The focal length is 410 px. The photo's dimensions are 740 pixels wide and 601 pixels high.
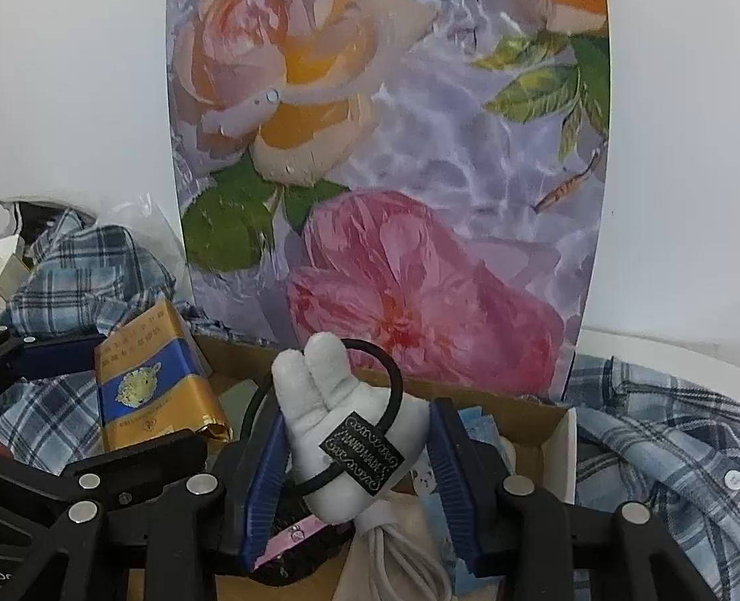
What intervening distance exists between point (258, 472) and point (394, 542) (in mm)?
108

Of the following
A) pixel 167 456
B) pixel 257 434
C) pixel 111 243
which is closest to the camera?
pixel 257 434

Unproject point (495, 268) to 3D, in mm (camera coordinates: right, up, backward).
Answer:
(65, 17, -206)

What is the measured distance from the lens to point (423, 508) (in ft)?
0.569

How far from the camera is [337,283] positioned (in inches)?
10.10

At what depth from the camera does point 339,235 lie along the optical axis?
0.242m

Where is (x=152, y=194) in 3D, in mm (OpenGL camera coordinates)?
(-233, 115, -388)

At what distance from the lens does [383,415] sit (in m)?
0.109

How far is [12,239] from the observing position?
38.8cm

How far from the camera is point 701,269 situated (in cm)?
21.8

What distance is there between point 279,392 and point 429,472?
10.1 centimetres

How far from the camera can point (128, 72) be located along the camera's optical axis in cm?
29.7

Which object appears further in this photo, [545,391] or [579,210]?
[545,391]

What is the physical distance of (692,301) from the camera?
0.233 m

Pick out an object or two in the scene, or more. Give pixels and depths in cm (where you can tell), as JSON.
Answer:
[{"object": "coiled white cable", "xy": [403, 577]}, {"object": "open cardboard box", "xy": [559, 444], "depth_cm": 17.5}, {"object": "white plush hair tie", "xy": [350, 444]}]

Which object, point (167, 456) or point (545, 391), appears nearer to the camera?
point (167, 456)

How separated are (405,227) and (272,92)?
117mm

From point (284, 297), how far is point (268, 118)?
12.2cm
